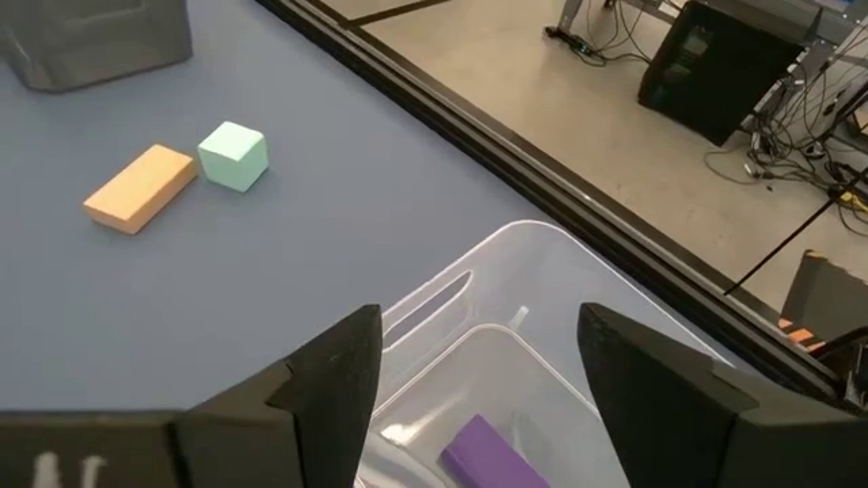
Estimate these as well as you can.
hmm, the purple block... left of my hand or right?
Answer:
right
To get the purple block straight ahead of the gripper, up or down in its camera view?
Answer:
down
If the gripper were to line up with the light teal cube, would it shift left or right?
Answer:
left
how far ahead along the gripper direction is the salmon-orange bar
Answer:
0.149 metres
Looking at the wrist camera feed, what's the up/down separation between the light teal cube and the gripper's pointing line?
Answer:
up: 0.015 metres
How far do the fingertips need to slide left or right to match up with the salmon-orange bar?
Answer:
left: 0.190 metres
